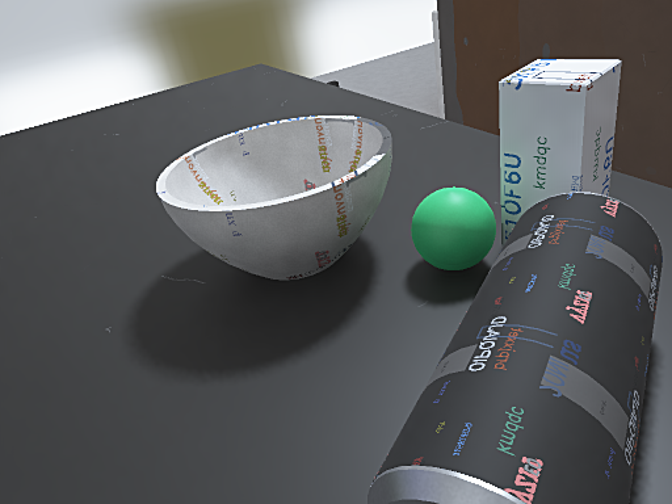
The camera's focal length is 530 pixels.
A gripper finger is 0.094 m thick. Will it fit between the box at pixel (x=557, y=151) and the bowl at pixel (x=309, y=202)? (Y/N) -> N.
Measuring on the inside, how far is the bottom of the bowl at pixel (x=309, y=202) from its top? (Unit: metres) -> 0.052 m.
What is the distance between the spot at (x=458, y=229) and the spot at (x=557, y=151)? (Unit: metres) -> 0.051 m.
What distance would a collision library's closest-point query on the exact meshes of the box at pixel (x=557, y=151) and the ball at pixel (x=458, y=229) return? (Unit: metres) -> 0.007 m.
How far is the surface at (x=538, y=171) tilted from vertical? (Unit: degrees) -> 0 degrees.
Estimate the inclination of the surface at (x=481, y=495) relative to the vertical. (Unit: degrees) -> 45 degrees.
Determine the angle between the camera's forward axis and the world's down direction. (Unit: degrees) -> 60 degrees.
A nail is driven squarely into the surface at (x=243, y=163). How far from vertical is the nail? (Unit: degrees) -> 70 degrees.
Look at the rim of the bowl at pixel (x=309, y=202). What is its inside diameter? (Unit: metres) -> 0.109 m.
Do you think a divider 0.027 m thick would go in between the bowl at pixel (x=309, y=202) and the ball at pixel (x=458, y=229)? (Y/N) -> N.
